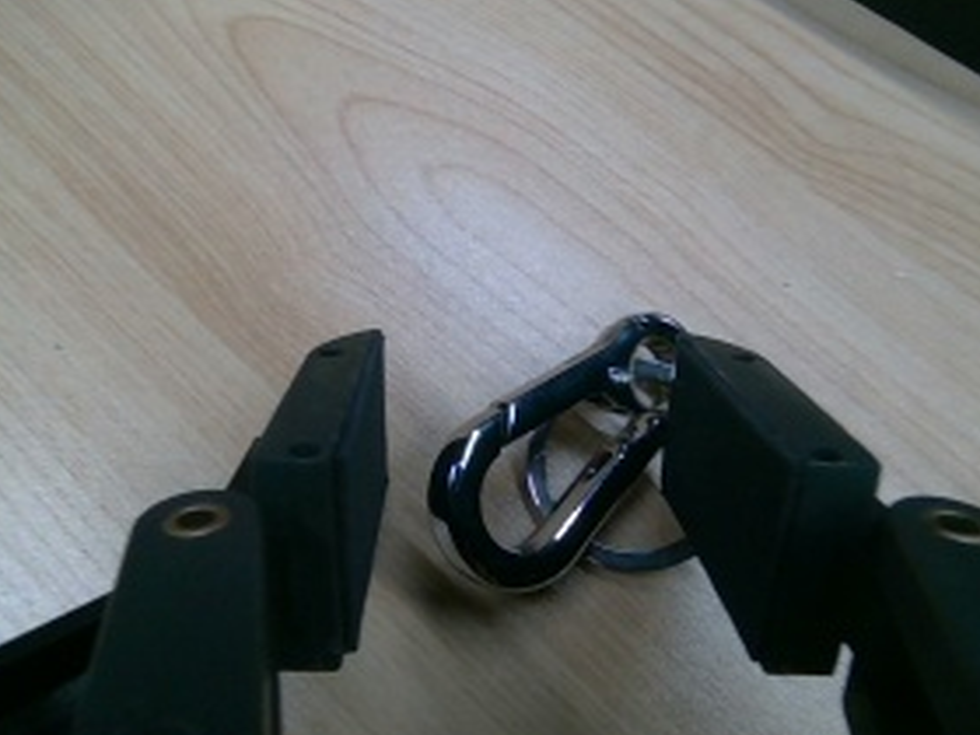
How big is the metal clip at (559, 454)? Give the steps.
True span ≈ 3.9 cm
Opposite edges: (455, 560), (677, 337)
Span in pixels = √((677 - 455)² + (560 - 337)²) = 315 px
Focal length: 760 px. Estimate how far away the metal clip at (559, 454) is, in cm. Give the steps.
Distance = focal length × true span / span in pixels = 760 × 3.9 / 315 = 9.4 cm
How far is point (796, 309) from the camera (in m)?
0.12
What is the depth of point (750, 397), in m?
0.08
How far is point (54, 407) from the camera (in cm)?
11.2
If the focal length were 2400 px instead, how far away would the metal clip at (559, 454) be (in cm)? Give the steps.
Distance = focal length × true span / span in pixels = 2400 × 3.9 / 315 = 29.7 cm
